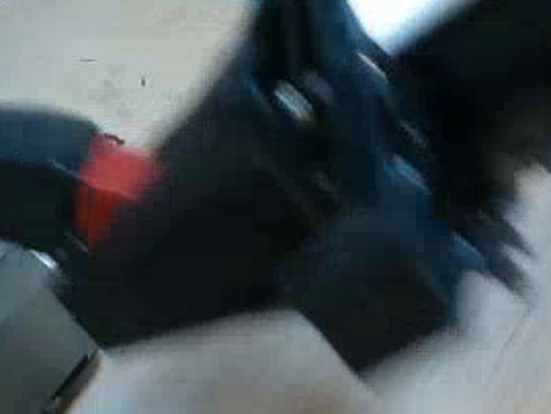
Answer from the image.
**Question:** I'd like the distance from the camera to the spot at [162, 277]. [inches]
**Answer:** 10

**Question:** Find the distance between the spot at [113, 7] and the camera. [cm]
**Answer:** 68

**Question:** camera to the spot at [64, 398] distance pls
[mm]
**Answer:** 421

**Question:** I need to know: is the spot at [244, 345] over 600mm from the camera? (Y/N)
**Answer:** N

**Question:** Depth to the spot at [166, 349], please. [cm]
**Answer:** 44

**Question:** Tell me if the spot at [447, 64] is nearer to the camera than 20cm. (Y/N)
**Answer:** N

